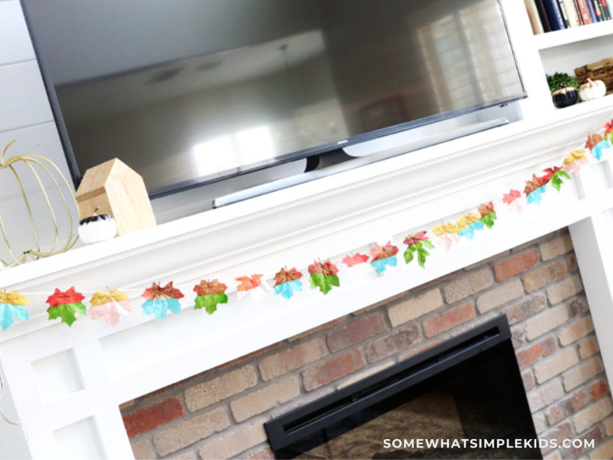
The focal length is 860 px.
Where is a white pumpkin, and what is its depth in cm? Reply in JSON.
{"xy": [97, 229], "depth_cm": 214.1}
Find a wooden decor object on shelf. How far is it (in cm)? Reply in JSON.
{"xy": [117, 196], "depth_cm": 220.8}
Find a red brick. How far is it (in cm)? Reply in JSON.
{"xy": [249, 356], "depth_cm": 265.4}
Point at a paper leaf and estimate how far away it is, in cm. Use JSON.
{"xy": [110, 311], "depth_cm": 221.8}
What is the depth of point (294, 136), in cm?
261.1
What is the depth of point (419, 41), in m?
2.820
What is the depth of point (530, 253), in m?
3.203
